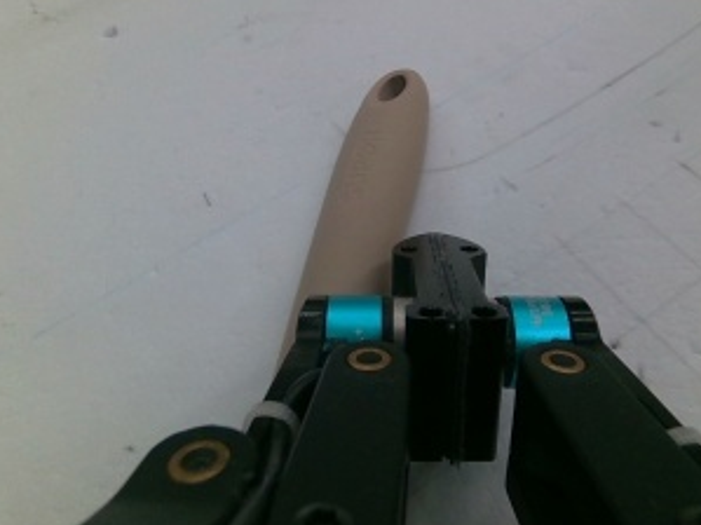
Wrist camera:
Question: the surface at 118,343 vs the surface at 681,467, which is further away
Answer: surface at 118,343

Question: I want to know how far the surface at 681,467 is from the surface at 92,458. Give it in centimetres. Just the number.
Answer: 10.9

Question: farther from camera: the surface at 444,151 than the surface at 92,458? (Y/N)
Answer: Y

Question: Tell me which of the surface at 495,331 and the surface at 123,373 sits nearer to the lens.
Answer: surface at 495,331

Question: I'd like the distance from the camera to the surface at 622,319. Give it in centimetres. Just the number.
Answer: 10.4

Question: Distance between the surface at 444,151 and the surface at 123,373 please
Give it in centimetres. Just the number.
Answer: 9.7

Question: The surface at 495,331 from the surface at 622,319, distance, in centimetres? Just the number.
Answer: 4.8

